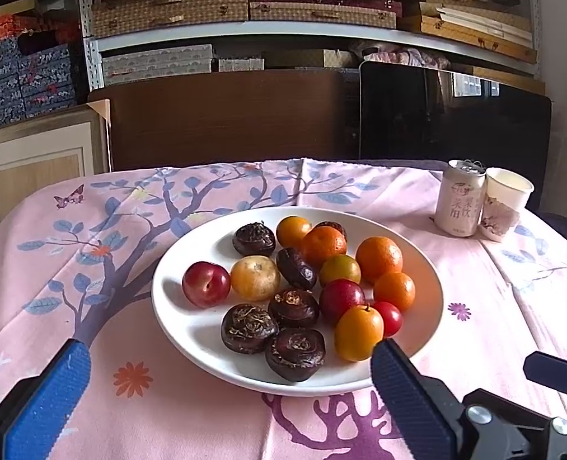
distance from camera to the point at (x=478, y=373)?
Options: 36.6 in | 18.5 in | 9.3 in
9.3 in
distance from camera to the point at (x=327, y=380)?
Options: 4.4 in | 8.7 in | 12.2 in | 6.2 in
8.7 in
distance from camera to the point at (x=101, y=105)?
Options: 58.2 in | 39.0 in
39.0 in
